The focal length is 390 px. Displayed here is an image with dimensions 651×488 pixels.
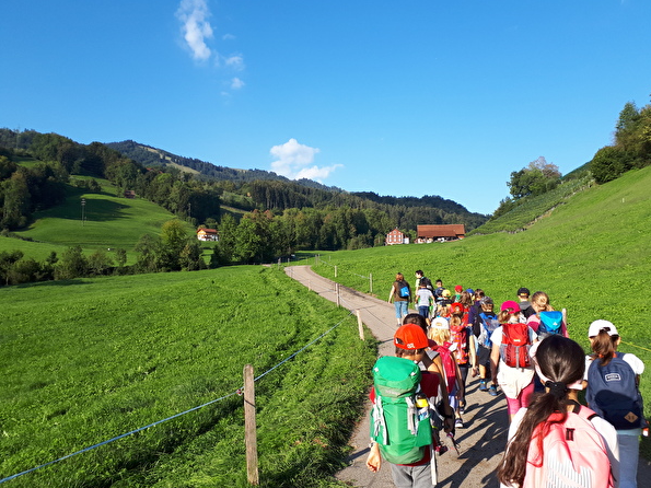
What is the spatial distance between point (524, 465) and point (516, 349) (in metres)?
3.72

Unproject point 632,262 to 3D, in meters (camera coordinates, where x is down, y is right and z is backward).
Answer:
(0.96, 16.19, -20.39)

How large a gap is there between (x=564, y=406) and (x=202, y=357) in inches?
527

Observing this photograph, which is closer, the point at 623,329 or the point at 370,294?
the point at 623,329

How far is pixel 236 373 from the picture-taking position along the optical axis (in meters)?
11.5

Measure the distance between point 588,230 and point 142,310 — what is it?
32.5 metres

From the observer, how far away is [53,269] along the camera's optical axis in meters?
56.3

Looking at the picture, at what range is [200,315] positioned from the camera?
22.2 meters

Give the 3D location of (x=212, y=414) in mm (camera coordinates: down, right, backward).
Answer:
(3680, -2436, -8387)

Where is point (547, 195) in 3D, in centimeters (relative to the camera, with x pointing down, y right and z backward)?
(-953, 4359, -7598)

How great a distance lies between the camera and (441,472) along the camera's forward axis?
5545mm

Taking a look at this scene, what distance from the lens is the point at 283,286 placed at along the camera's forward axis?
32.2 meters

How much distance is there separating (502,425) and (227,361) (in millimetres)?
8826

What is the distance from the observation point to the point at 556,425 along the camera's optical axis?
226cm

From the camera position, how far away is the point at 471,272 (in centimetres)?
2733

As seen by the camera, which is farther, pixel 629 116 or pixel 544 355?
pixel 629 116

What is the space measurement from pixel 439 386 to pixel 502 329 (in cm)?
241

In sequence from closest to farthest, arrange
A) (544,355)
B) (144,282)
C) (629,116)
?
(544,355), (144,282), (629,116)

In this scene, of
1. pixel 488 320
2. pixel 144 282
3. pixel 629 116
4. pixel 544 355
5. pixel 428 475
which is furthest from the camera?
pixel 629 116

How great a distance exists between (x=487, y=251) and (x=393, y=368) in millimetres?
33319

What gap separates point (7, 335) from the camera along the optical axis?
773 inches

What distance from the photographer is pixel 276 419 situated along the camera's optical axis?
25.3 feet

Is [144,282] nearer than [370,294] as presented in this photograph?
No
